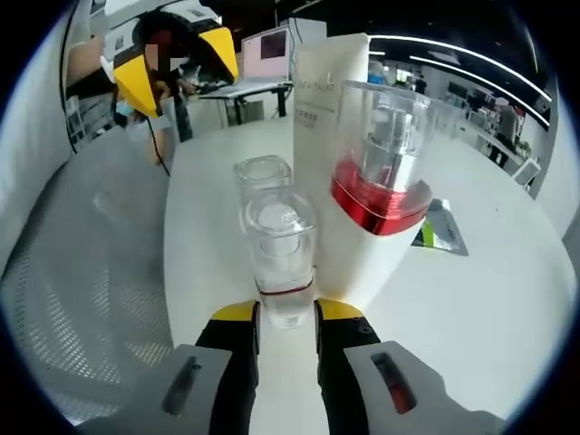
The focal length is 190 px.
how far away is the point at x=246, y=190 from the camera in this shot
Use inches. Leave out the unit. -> 3.6
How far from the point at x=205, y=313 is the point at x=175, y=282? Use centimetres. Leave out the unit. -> 5.5
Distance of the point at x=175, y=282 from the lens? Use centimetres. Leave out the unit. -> 17.7
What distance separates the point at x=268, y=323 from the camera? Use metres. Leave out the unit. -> 0.148
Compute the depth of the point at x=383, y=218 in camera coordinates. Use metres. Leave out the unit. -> 0.060
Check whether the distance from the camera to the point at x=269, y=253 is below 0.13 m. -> yes
